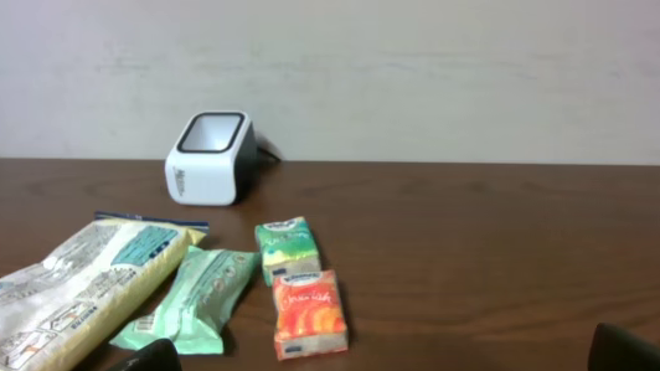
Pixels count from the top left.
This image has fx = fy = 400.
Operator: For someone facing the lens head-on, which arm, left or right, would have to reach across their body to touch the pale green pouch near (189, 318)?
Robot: left
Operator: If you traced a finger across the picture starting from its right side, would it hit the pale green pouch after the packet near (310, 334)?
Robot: yes
